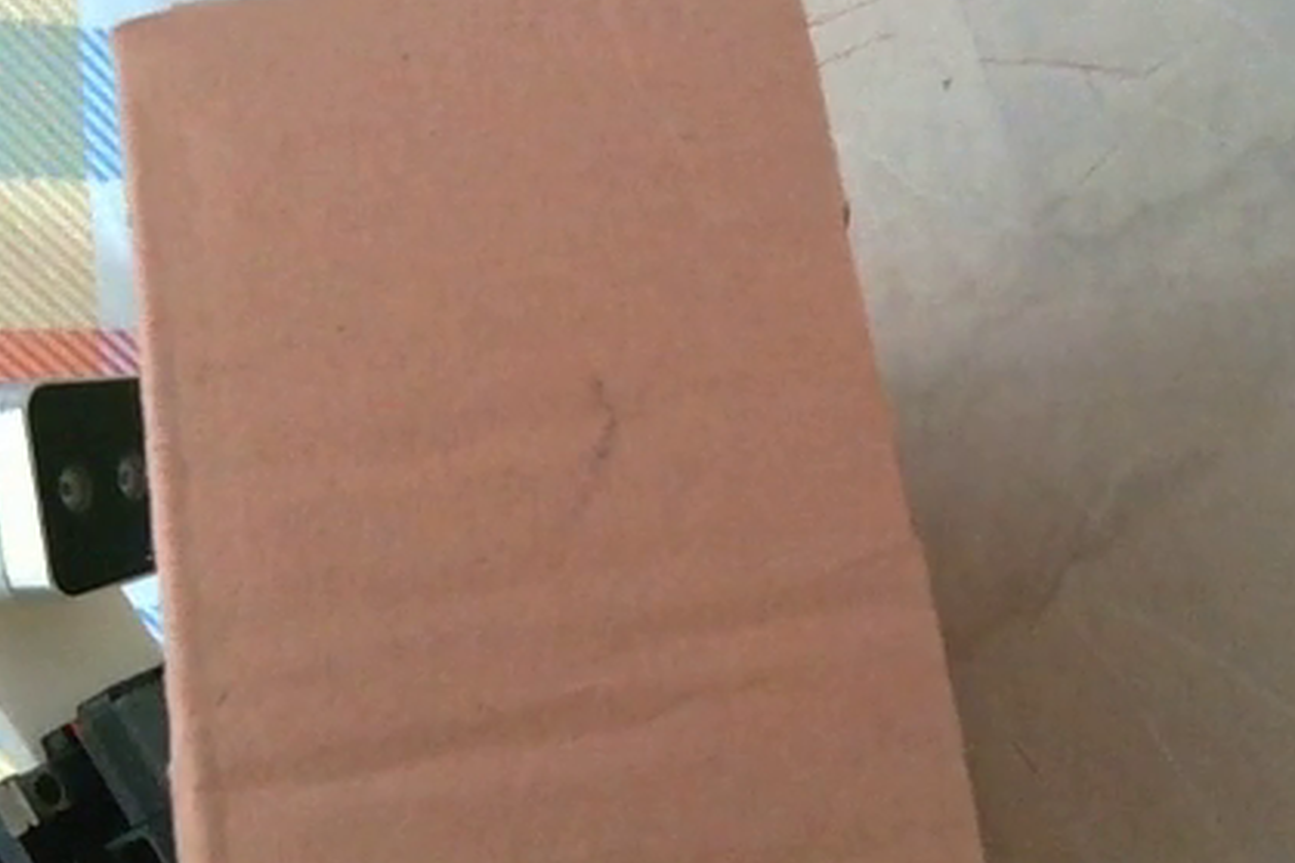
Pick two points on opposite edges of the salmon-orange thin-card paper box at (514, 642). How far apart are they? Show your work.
True span: about 4.4 cm
Edges: (170, 683), (925, 595)
Span in pixels = sqrt((925 - 170)^2 + (683 - 595)^2) = 760 px
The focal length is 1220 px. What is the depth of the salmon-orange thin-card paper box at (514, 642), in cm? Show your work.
Distance from the camera = focal length * true span / span in pixels = 1220 * 4.4 / 760 = 7.1 cm
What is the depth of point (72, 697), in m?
0.237
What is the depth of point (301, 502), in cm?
7.1
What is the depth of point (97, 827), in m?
0.216
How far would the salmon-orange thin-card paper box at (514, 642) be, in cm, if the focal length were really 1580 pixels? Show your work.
Distance from the camera = focal length * true span / span in pixels = 1580 * 4.4 / 760 = 9.1 cm
